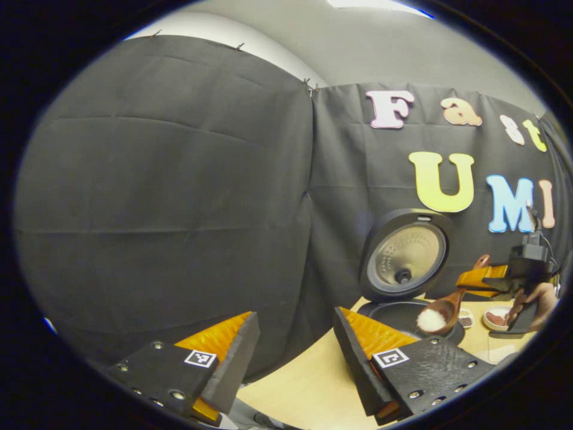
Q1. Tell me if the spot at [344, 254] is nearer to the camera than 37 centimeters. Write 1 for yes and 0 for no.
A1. 0

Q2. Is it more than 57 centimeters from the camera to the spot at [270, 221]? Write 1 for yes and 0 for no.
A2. 1

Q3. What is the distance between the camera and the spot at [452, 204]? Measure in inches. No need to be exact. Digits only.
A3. 24

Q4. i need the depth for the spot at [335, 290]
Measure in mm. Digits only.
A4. 906

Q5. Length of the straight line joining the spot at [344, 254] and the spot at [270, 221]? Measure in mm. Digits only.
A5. 407

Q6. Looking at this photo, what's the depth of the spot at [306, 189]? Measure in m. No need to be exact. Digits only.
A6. 0.99

